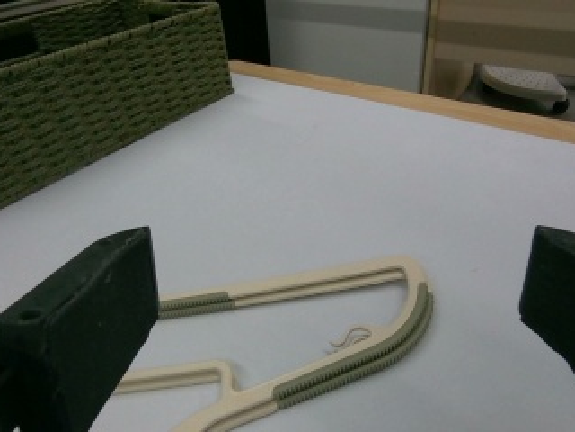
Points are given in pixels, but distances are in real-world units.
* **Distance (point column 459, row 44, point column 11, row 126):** 1416 millimeters
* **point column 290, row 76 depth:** 644 millimeters
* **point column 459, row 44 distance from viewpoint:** 1363 millimeters
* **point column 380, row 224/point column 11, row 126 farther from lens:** Point column 11, row 126
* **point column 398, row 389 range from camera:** 214 millimeters
